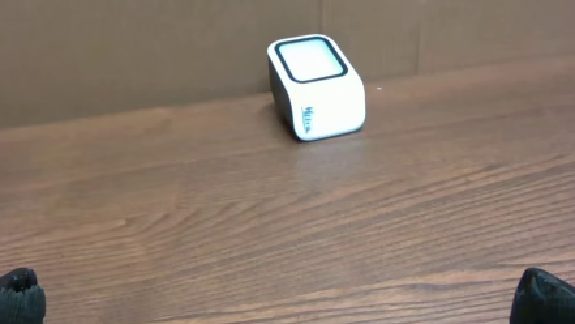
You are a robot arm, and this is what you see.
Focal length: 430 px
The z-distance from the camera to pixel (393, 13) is 0.605 m.
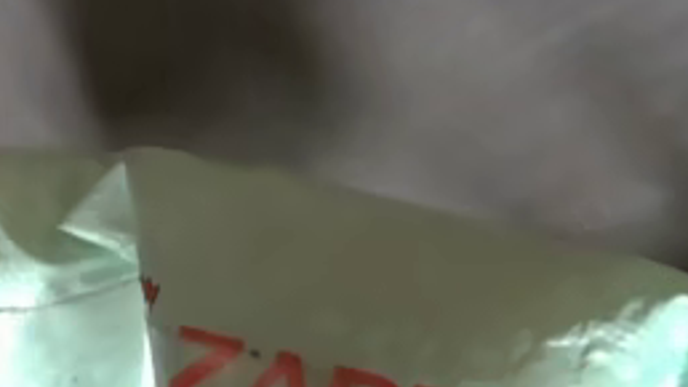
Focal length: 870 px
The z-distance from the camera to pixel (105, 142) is 0.156 m.
